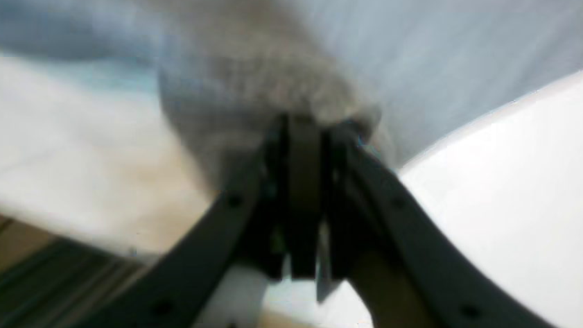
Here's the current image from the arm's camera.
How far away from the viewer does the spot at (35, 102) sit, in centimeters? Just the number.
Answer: 23.7
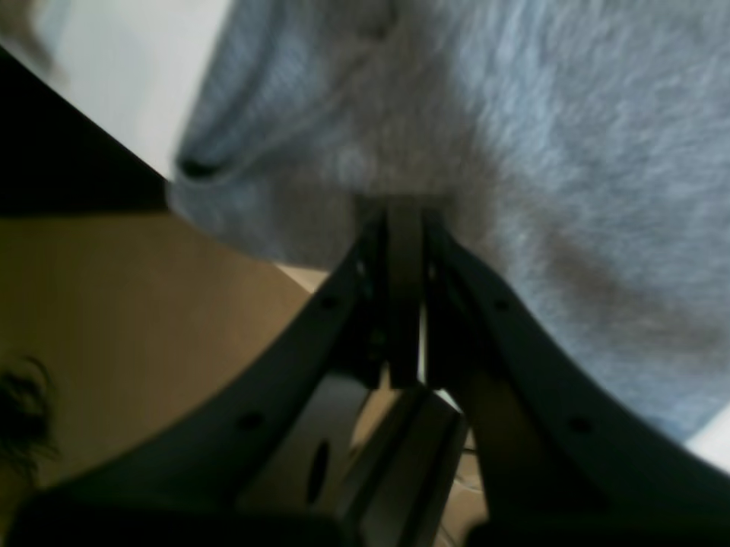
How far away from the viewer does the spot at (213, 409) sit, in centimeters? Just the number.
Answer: 6.4
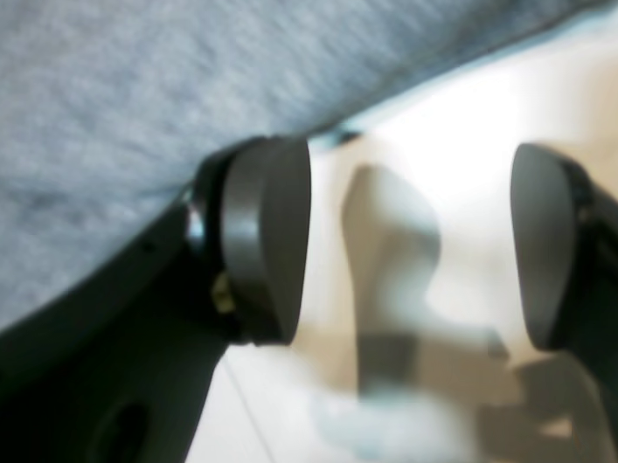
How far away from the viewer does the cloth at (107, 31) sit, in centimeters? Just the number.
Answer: 13.6
